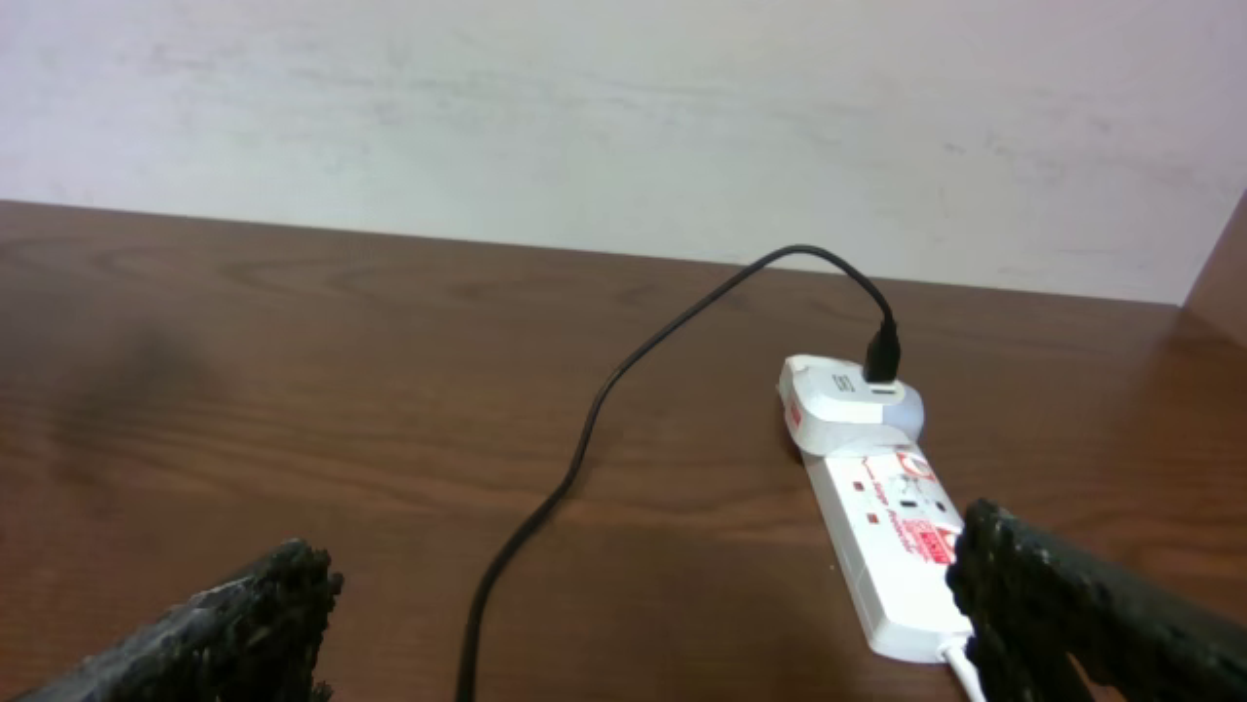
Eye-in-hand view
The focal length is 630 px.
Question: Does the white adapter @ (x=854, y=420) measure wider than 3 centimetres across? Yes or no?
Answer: Yes.

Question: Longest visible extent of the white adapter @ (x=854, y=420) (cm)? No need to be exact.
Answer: In real life, the white adapter @ (x=854, y=420) is about 16 centimetres long.

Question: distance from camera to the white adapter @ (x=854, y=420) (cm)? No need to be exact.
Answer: From the viewpoint of this photo, the white adapter @ (x=854, y=420) is 33 centimetres away.

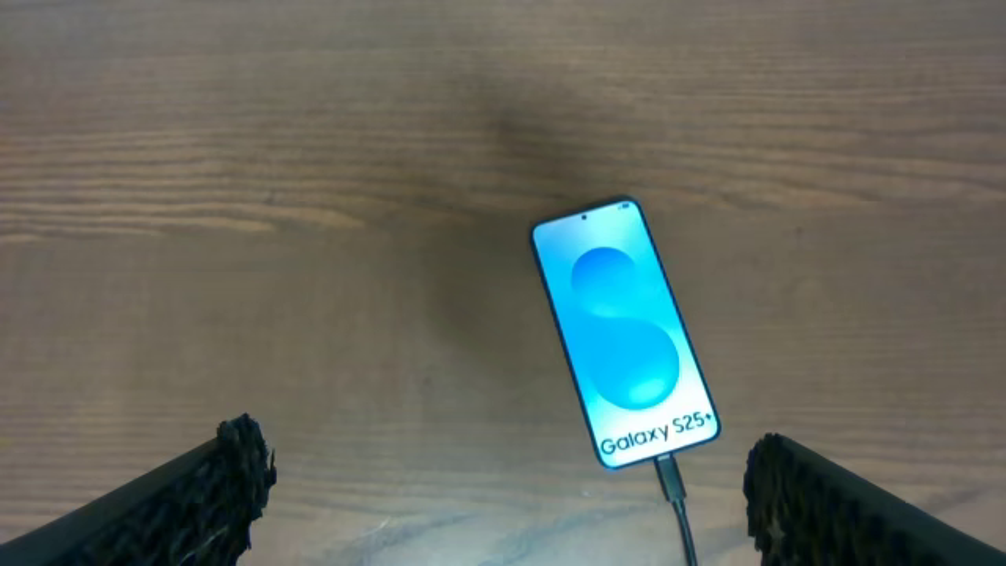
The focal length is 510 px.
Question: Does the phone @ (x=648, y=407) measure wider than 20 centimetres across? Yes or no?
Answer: No.

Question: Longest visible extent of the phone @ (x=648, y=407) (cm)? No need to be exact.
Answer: In real life, the phone @ (x=648, y=407) is about 16 centimetres long.

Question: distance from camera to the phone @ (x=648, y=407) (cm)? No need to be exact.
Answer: From the viewpoint of this photo, the phone @ (x=648, y=407) is 30 centimetres away.

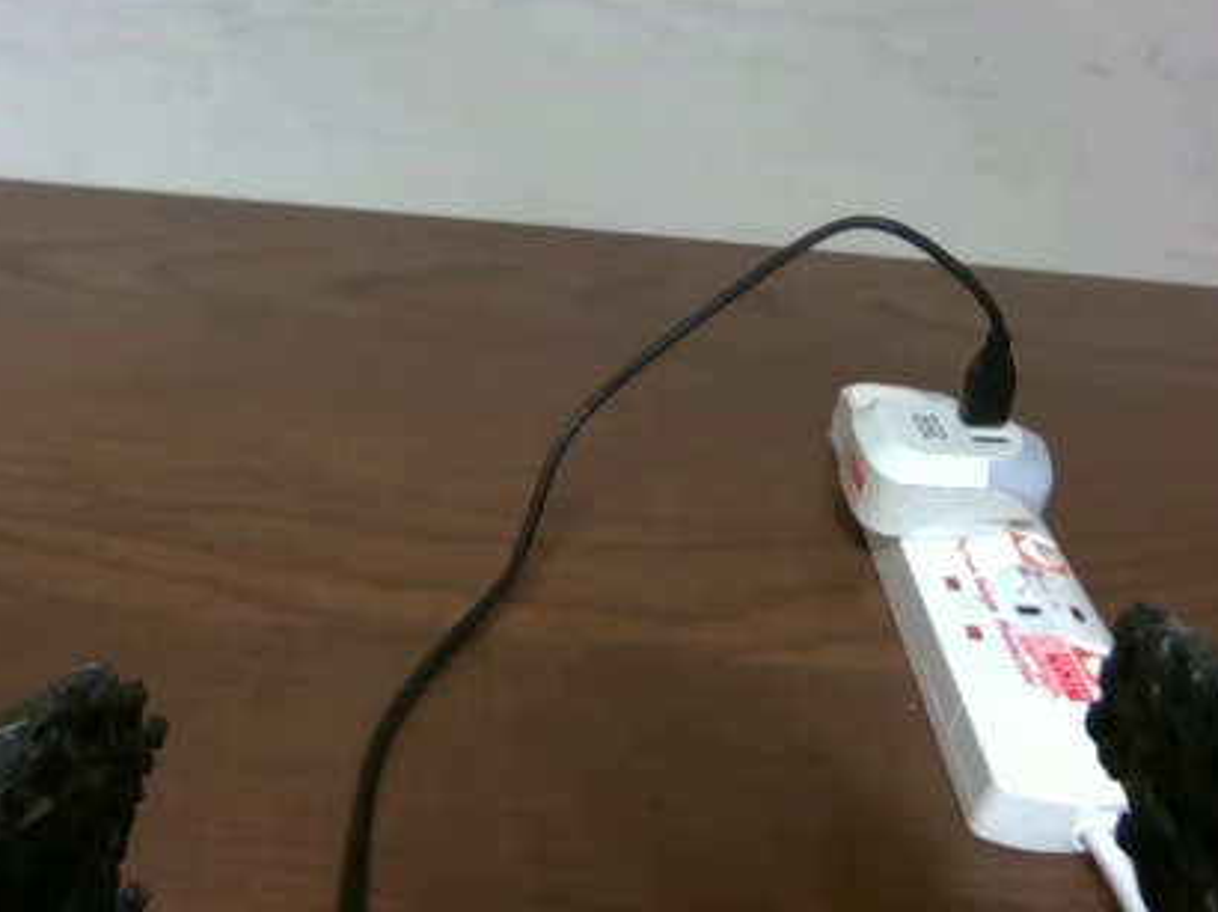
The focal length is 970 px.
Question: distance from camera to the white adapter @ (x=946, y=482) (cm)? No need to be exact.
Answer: From the viewpoint of this photo, the white adapter @ (x=946, y=482) is 33 centimetres away.

